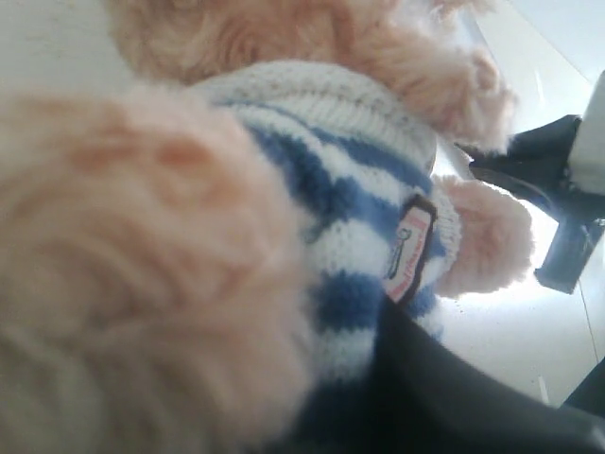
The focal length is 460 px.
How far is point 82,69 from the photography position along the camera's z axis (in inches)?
9.75

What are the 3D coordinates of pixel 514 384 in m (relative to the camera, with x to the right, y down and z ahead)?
(0.247, 0.206, 0.543)

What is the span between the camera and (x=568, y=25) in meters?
1.254

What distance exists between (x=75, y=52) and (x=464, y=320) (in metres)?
0.434

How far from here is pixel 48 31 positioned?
0.786 feet

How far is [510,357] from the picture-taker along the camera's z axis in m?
0.555

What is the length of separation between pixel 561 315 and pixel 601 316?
233mm

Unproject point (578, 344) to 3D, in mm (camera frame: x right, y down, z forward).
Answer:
(439, 219, 744)

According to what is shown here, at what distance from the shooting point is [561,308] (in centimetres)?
72.7

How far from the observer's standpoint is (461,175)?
584 mm

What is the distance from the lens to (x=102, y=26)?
0.262m

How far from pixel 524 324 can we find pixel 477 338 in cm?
14.2

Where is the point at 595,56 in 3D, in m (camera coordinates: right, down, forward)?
(0.903, -0.459, 1.442)

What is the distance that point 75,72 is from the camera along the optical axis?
24.4 cm

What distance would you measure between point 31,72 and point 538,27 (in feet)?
4.115

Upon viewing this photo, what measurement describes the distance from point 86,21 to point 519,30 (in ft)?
3.110

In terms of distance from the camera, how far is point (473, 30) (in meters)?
0.753
